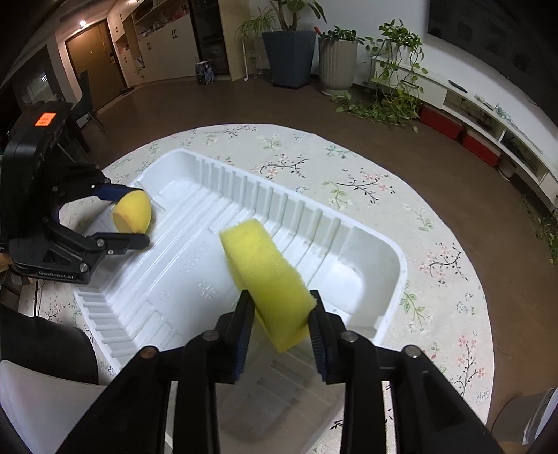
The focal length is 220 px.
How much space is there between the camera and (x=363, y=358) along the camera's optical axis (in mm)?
62

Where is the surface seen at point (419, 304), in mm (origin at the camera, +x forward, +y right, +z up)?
(140, 112, -50)

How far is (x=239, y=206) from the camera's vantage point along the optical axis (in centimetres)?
20.0

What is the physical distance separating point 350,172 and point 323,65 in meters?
1.507

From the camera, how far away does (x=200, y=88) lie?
172.9 cm

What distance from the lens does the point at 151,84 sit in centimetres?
245.4

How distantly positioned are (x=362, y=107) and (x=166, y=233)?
1.492 metres

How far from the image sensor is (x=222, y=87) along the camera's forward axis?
1640 millimetres

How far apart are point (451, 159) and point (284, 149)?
131.6cm

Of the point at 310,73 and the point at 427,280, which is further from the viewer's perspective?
the point at 310,73

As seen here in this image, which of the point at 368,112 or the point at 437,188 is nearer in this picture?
the point at 437,188

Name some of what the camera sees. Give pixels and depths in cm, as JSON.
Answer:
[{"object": "tray", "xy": [366, 251], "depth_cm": 15.1}, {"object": "egg sponge", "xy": [132, 217], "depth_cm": 15.6}, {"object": "yellow rectangular foam block", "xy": [264, 269], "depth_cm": 10.6}]

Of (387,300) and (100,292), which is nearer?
(387,300)

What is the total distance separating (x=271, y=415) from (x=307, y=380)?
0.116 feet

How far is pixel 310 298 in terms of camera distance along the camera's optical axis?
3.90 inches

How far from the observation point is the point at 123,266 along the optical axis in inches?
6.78

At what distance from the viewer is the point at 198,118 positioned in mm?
1290

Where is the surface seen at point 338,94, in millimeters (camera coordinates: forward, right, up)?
(1270, 437, 1096)
